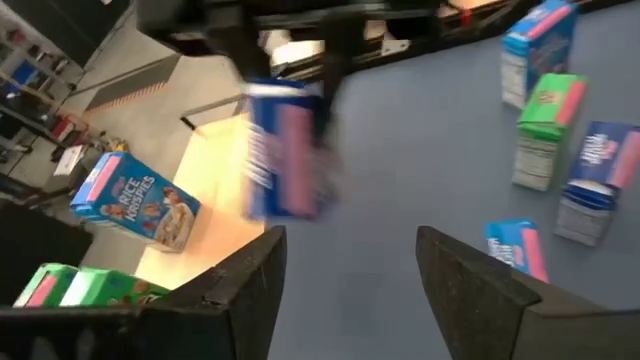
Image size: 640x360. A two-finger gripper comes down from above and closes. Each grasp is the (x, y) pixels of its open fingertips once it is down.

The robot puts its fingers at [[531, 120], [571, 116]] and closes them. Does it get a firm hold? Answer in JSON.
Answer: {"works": false, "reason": "too_narrow"}

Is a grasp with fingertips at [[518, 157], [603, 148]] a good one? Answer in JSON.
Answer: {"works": false, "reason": "slips"}

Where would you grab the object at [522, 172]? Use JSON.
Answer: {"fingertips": [[517, 115], [586, 127]]}

